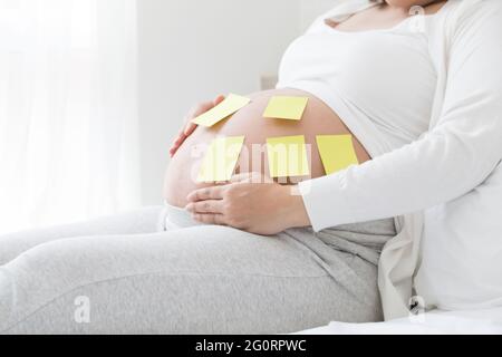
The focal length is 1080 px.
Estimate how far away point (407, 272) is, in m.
1.419
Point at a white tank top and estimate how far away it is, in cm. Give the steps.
Position in the image: (367, 80)
Endpoints: (289, 47), (431, 107)
Size in the image = √((431 − 289)² + (107 − 47)²) = 154 px
Physical size ≈ 21.5 cm
Distance from the camera = focal length × physical size / size in the image = 1080 × 21.5 / 154 = 150.8 cm
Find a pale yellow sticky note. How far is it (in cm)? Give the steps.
Position in the image: (222, 111)
Endpoints: (195, 123), (249, 98)
Size in the image = √((249 − 195)² + (123 − 98)²) = 60 px
Physical size ≈ 8.8 cm
Distance from the camera = focal length × physical size / size in the image = 1080 × 8.8 / 60 = 158.4 cm
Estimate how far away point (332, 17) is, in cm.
176.7
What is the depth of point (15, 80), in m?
2.119
